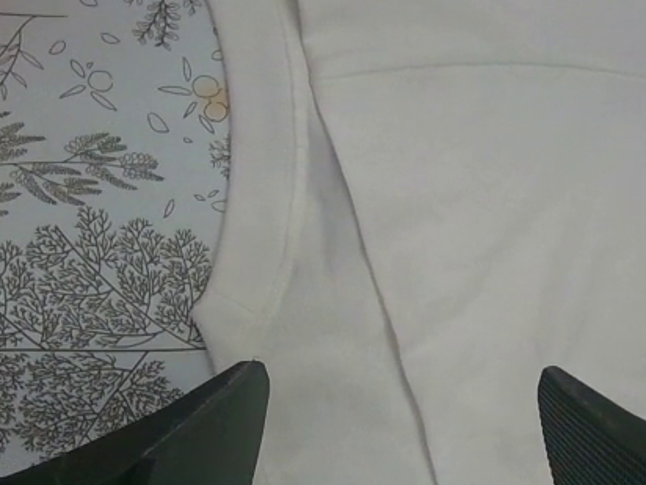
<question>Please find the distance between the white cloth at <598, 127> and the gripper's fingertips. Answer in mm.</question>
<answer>178</answer>
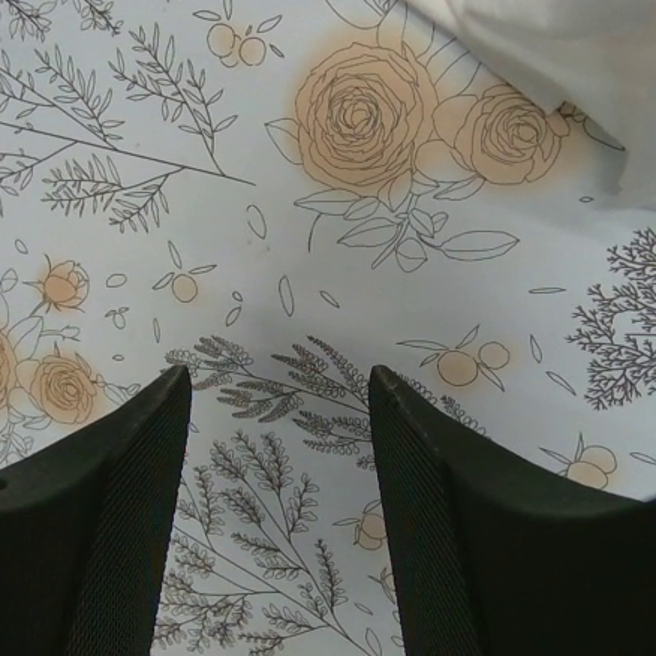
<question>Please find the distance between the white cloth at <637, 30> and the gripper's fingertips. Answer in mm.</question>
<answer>103</answer>
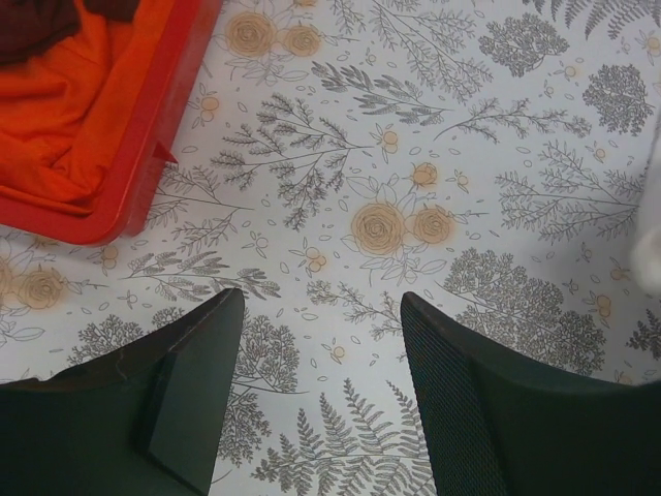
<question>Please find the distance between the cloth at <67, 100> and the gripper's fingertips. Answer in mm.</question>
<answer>219</answer>
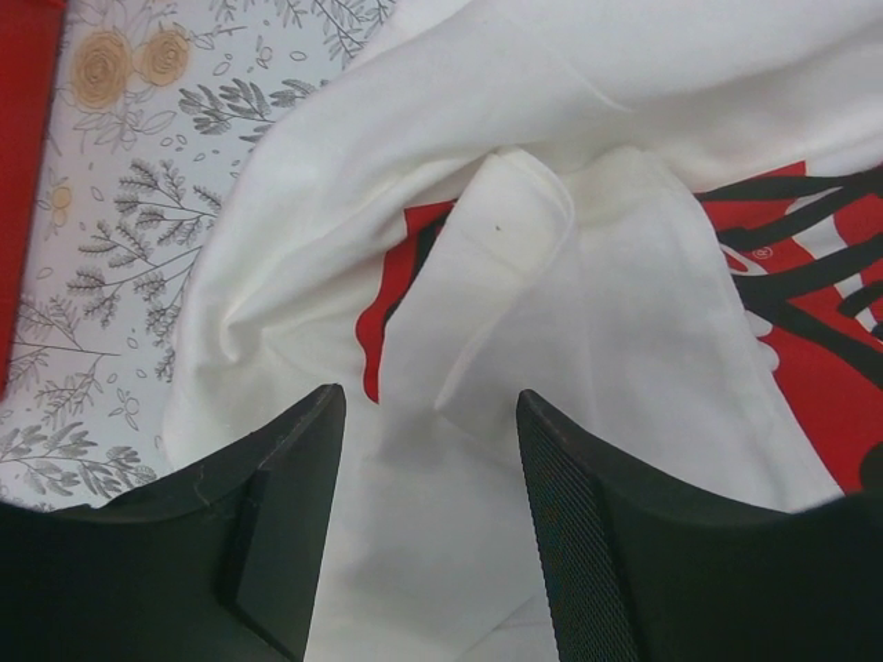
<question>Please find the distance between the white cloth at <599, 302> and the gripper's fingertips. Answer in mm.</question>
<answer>66</answer>
